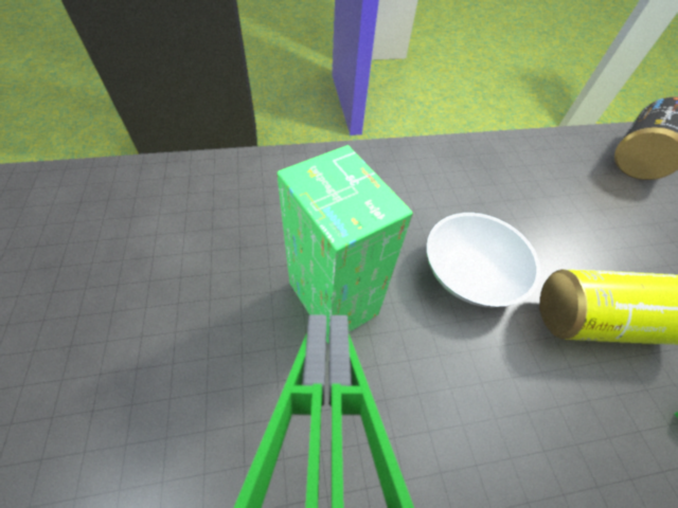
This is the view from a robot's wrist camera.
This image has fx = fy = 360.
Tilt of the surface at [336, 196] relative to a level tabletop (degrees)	0°
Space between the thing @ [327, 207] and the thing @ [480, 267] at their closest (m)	0.062m
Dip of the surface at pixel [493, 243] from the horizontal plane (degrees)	42°
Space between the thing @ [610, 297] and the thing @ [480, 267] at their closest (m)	0.008m
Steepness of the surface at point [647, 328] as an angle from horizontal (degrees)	62°
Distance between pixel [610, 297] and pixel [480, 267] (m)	0.118m
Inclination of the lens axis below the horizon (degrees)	55°
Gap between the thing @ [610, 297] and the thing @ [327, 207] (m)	0.165m
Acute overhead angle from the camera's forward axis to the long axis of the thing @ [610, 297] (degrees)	87°
